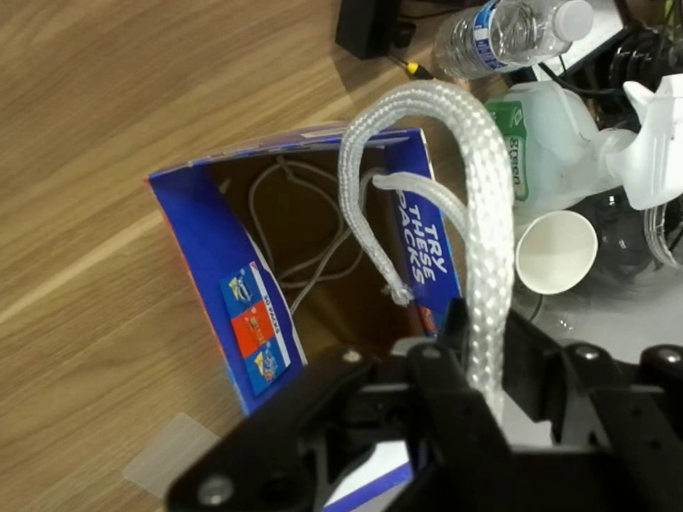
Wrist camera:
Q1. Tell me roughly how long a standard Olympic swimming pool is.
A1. An Olympic swimming pool is 50 metres long.

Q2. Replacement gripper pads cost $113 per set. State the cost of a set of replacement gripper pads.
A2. $113 per set

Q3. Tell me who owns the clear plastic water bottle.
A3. Can't tell from the photo

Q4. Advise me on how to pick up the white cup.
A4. Grip it gently around the sides so that it doesn't get crushed.

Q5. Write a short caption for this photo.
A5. White rope above an open box

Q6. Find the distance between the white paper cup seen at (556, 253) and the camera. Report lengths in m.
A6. 0.539m

